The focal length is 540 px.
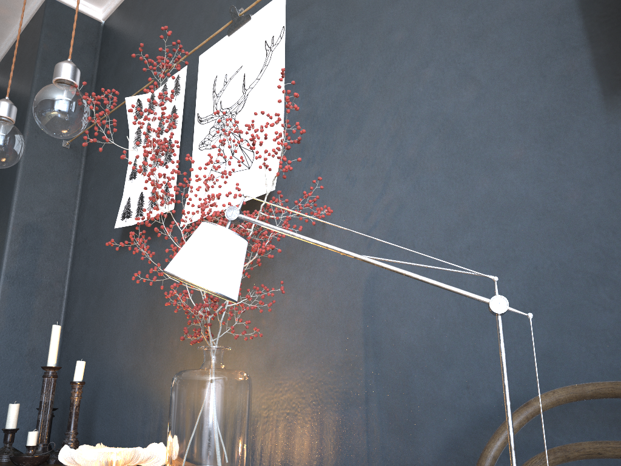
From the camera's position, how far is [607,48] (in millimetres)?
974

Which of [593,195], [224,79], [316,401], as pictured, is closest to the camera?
[593,195]

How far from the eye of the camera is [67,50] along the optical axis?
285 centimetres

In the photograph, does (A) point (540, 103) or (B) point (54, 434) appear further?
(B) point (54, 434)

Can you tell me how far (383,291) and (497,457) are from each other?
0.48 metres

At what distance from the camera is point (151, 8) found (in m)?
2.56

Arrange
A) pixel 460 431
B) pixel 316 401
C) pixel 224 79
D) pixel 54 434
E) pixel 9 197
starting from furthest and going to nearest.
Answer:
pixel 9 197 > pixel 54 434 > pixel 224 79 > pixel 316 401 > pixel 460 431

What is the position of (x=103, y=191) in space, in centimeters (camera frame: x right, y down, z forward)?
(-97, -24, 253)

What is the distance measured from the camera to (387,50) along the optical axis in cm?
137

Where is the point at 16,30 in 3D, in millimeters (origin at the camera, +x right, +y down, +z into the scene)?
(-1716, -1231, 3141)

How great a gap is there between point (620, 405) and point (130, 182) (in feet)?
5.87

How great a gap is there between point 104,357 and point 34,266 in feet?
2.20

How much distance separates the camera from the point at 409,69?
131 cm

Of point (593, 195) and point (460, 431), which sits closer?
point (593, 195)

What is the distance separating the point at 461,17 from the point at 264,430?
44.2 inches

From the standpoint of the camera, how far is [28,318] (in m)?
2.44

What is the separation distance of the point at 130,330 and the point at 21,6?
210 cm

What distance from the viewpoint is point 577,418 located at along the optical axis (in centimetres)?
88

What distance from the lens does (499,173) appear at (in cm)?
108

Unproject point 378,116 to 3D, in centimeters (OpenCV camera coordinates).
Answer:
(17, -31, 135)

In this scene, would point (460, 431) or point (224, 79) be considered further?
point (224, 79)

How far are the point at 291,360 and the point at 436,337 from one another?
0.44 m

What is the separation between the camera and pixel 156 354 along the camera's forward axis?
6.18ft
